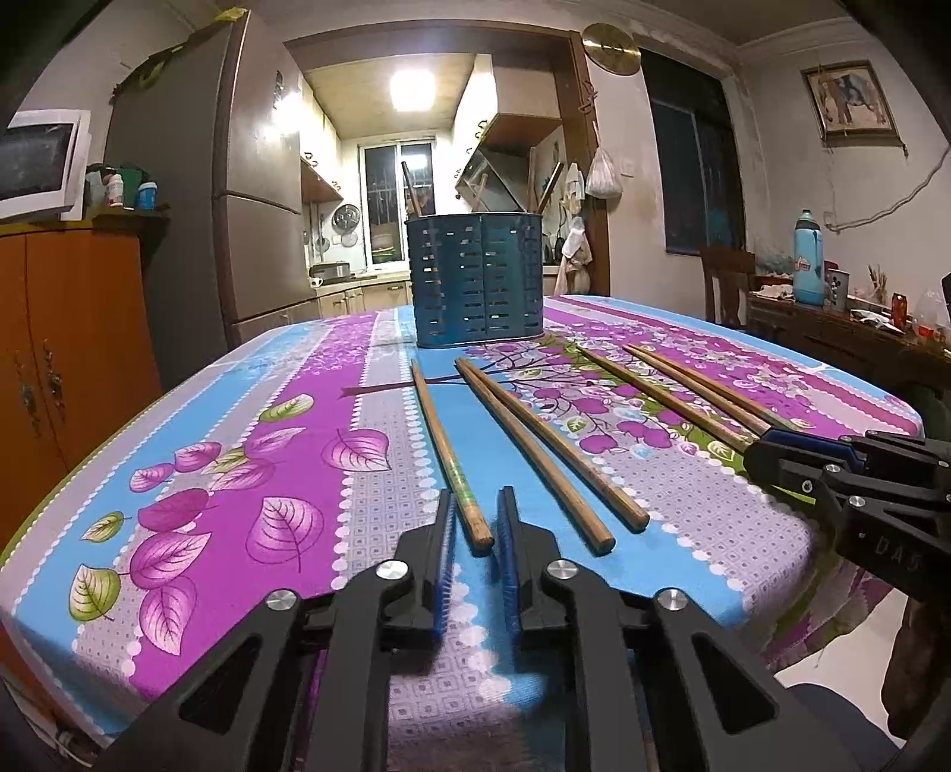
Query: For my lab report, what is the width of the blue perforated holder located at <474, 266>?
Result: The true width of the blue perforated holder located at <474, 266> is 5.5 inches.
